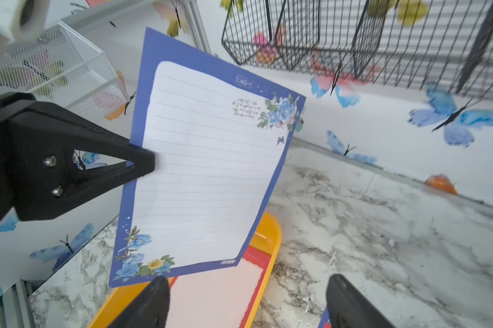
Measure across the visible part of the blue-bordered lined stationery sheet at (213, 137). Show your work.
Actual size ≈ 20.0 cm
Opposite edges: (194, 273), (225, 61)
Size in pixels = √((225 − 194)² + (273 − 61)²) = 214 px
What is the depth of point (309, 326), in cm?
34.5
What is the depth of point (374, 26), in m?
0.34
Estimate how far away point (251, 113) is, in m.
0.17
